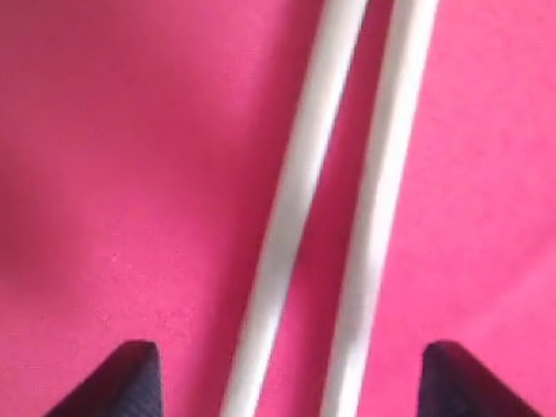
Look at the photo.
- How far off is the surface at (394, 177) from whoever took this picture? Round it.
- The surface at (394, 177) sits about 12cm away.
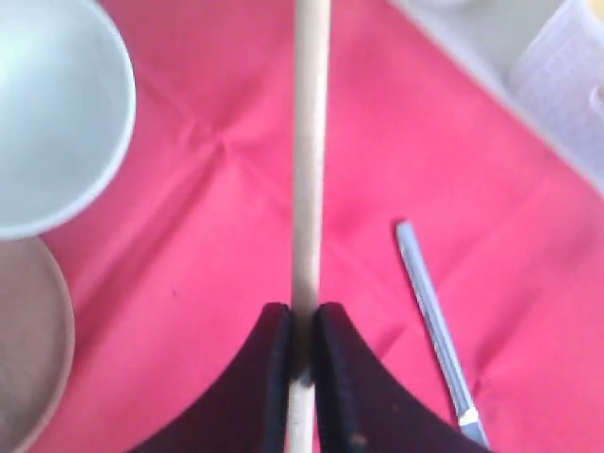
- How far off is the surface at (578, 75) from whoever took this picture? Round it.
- The surface at (578, 75) sits about 24cm away.
